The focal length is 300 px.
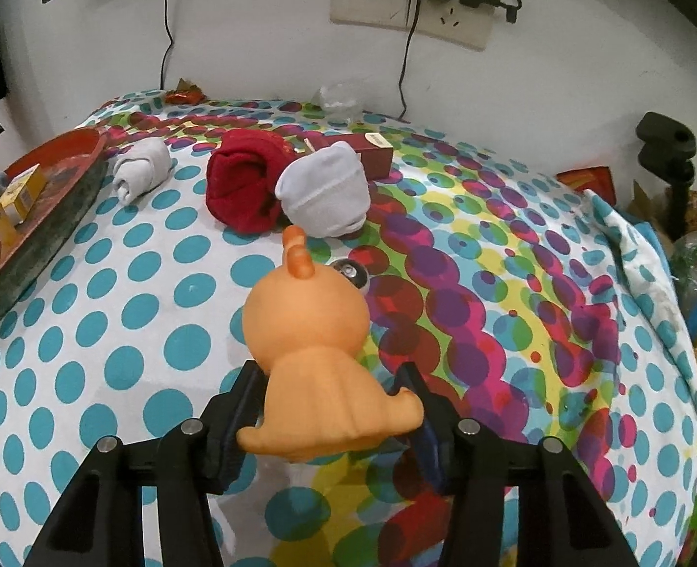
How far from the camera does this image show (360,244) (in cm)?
16.2

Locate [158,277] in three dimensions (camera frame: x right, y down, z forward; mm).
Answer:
(-97, -4, 133)

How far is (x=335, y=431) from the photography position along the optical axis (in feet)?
0.22

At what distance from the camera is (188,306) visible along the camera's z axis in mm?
125

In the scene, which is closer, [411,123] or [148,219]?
[148,219]

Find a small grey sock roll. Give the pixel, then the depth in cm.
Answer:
(142, 168), 16.1 cm

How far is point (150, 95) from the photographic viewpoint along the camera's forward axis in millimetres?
296

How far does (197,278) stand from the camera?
0.14 metres

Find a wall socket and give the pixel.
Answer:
(380, 1)

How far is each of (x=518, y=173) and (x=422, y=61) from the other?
5.56 inches

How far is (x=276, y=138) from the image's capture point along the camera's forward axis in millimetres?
178

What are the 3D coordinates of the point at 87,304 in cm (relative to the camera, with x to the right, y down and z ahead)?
(-14.0, 1.0, 11.7)

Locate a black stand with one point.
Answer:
(664, 153)

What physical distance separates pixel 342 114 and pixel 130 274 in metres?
0.23

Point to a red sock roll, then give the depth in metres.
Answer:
[243, 187], 0.142 metres

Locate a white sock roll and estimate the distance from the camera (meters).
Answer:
(325, 198), 0.134 meters

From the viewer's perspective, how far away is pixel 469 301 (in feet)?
0.47

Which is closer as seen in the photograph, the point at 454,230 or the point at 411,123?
the point at 454,230

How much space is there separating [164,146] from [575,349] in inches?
11.86

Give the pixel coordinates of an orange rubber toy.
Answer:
(307, 321)

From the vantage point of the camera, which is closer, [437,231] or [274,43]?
[437,231]

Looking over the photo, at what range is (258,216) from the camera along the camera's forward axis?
0.15m

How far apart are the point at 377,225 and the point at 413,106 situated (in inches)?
7.23
